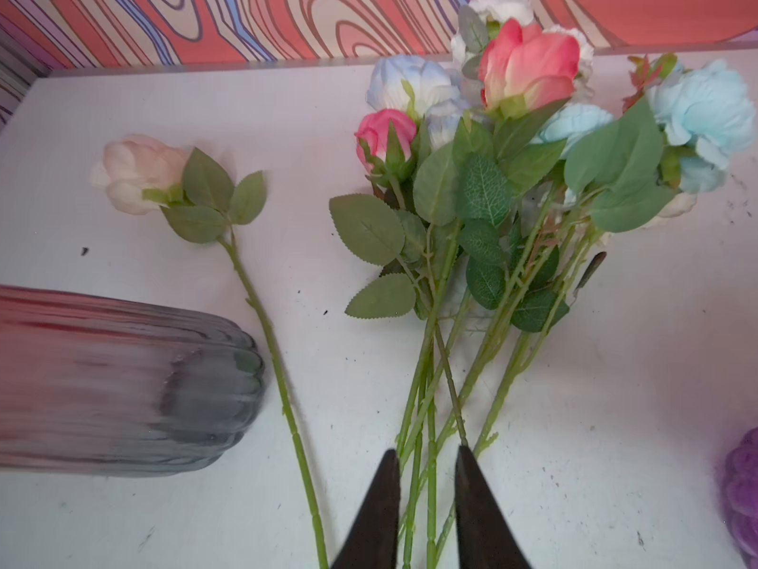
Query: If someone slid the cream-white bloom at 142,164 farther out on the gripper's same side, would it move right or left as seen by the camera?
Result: left
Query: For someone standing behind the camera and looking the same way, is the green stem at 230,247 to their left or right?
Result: left
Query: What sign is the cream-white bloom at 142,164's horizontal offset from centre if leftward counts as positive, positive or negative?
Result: positive
